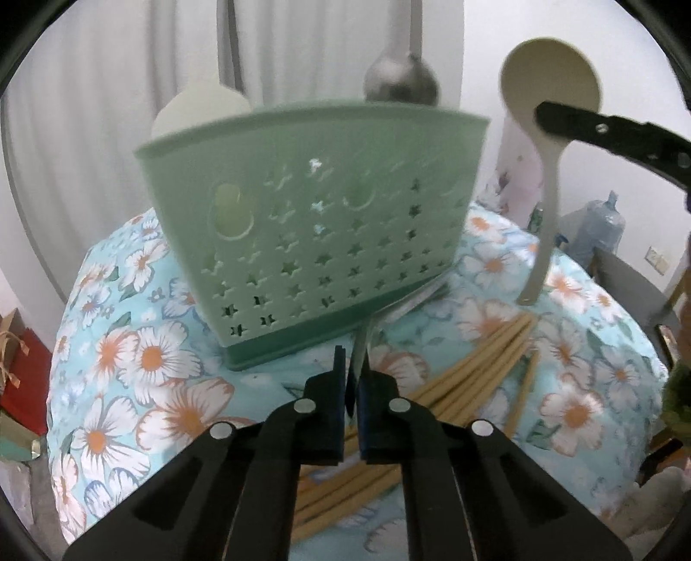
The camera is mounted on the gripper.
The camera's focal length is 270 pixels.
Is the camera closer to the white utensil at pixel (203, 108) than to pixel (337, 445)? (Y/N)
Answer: N
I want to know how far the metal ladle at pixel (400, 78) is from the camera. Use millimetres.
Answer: The metal ladle at pixel (400, 78) sits about 105 millimetres away.
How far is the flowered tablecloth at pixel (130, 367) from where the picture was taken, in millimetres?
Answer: Depth: 132 millimetres.
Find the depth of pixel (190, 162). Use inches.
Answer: Looks like 3.3 inches.
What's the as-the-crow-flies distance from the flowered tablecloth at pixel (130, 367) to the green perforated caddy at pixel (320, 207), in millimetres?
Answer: That's roughly 166 millimetres.
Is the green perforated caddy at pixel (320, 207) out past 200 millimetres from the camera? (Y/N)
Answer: N
